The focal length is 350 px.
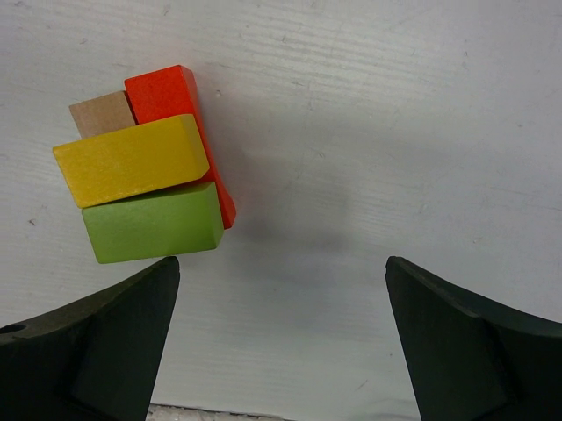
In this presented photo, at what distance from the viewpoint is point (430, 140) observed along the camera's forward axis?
17.6 cm

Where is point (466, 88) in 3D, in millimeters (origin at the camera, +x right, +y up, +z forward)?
(88, 63, 169)

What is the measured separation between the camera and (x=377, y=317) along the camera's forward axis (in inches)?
8.13

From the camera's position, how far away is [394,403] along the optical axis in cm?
22.7

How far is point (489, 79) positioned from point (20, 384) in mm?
206

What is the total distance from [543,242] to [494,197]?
4.3cm

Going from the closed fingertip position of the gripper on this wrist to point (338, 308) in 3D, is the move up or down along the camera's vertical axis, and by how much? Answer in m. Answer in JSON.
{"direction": "down", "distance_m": 0.036}

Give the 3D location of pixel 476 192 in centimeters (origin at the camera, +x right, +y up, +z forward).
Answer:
(10.2, 1.3, 18.5)

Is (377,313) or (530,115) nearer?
(530,115)

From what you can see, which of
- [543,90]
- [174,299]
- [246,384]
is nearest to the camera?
[174,299]

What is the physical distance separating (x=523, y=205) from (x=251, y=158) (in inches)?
5.94

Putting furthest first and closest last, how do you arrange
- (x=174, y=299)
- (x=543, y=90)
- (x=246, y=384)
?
(x=246, y=384)
(x=543, y=90)
(x=174, y=299)

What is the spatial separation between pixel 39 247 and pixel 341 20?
0.19 metres

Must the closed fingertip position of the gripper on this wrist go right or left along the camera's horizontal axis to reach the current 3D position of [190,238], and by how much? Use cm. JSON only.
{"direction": "left", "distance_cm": 3.7}

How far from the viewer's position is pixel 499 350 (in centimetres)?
7.1

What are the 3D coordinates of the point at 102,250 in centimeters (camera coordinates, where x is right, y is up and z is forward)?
(-7.4, -1.4, 13.7)

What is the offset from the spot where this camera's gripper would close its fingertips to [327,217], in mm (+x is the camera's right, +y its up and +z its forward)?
(22, 17, 37)

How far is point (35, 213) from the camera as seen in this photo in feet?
0.59

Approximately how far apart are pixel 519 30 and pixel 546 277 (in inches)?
5.44

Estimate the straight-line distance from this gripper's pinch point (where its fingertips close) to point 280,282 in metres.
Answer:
0.05

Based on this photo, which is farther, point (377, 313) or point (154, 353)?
point (377, 313)

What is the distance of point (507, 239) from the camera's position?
7.65 inches

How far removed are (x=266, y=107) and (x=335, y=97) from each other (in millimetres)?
34

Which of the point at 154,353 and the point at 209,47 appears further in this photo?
the point at 209,47

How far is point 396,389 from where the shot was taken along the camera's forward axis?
223 mm

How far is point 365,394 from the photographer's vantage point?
22.4 centimetres

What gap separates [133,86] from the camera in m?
0.14
